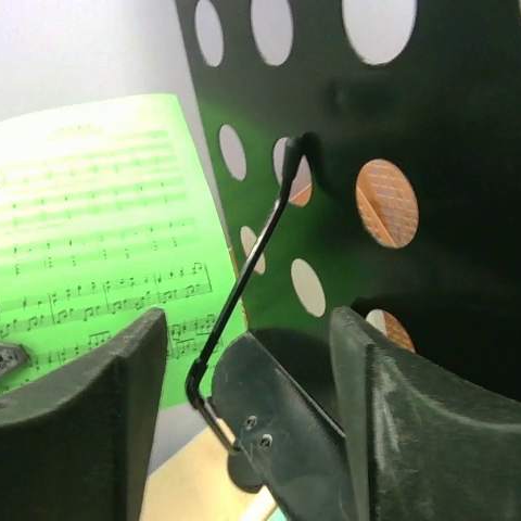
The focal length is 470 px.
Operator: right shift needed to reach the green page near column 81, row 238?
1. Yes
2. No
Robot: 2
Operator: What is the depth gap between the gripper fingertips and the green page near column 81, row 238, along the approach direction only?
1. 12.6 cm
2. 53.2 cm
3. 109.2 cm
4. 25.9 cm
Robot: 1
